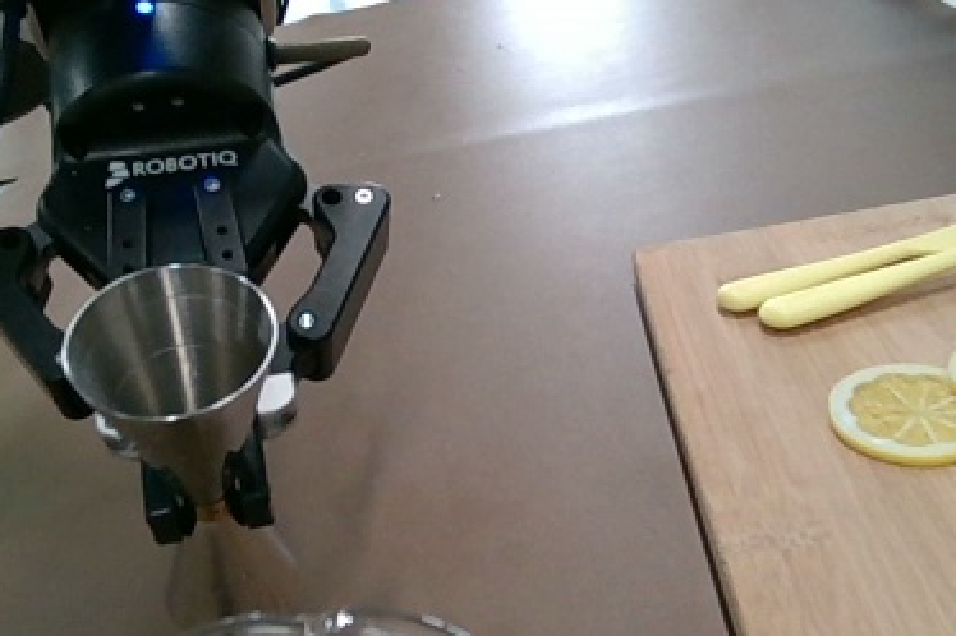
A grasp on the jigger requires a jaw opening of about 4.9 cm.
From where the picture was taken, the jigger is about 24.9 cm away.
